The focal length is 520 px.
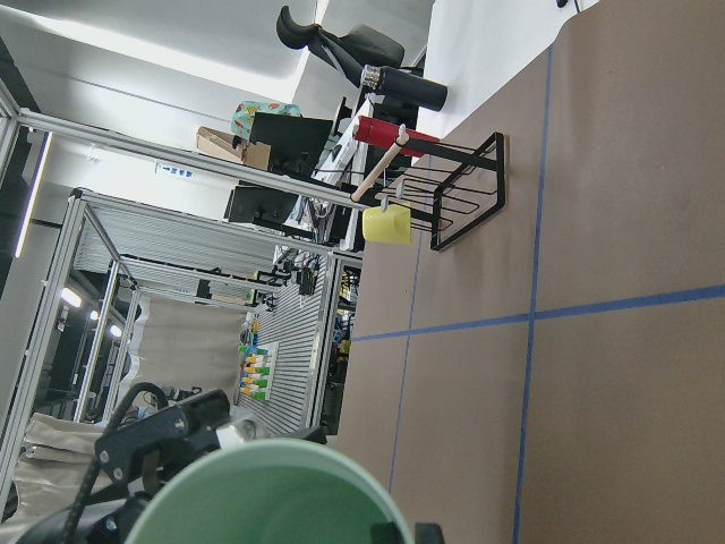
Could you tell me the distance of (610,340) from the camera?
21.22 inches

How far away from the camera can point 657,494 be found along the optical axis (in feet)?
1.481

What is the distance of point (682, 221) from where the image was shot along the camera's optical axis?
0.483 metres

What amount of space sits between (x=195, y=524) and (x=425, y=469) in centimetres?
73.6

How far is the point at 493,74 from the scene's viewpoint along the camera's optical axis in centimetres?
115.3

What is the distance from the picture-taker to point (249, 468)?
0.658 ft

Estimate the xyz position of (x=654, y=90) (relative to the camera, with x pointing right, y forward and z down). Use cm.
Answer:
(30.6, 54.6, -18.9)

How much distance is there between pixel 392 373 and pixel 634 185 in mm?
669

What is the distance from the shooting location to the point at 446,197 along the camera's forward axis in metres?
0.998

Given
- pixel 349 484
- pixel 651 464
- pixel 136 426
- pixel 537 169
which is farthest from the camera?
pixel 537 169

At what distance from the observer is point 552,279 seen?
650mm

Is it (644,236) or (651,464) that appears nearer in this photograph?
(651,464)

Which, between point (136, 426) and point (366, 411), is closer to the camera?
point (136, 426)

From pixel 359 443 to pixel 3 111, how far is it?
3.729 ft

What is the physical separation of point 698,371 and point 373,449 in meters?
0.784

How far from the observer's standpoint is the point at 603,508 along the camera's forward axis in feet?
1.658

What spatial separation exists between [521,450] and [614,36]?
0.512m

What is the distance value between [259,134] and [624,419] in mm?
1901

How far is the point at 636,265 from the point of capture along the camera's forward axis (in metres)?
0.526

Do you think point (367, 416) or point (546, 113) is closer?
point (546, 113)

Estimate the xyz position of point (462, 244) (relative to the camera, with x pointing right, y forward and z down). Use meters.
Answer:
(0.173, 0.904, -0.045)

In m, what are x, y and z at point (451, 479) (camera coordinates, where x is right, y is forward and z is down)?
(0.133, 0.787, 0.316)

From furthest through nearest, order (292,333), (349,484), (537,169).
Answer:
(292,333) > (537,169) > (349,484)
